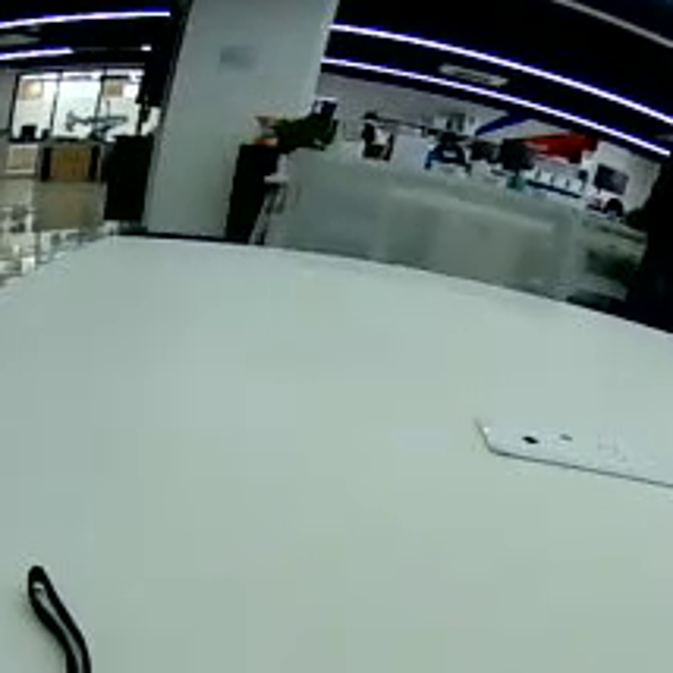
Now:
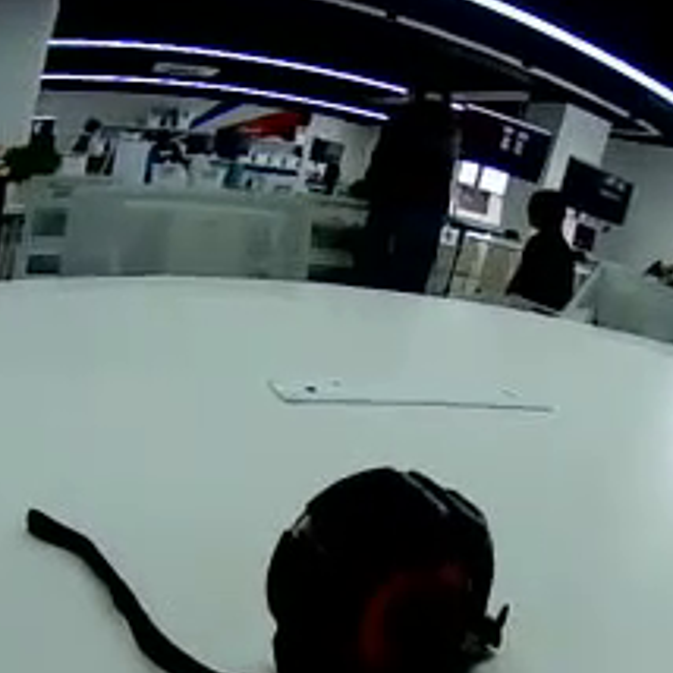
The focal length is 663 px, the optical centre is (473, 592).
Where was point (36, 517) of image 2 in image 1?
[36, 580]
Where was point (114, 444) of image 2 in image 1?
[218, 475]
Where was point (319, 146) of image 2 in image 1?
[603, 173]
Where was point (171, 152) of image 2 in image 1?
[455, 155]
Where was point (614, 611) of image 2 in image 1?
out of view
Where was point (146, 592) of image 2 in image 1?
out of view
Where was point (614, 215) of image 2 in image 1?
out of view
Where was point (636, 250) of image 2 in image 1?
out of view
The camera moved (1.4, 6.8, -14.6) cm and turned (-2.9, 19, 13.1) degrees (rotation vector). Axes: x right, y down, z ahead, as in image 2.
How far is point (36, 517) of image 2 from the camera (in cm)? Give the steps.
Match in image 1: (36, 580)
Lens distortion: too large to triangulate
Depth ~ 28.5 cm
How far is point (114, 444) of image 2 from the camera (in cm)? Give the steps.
Match in image 1: (218, 475)
Lens distortion: too large to triangulate
Depth ~ 38.3 cm
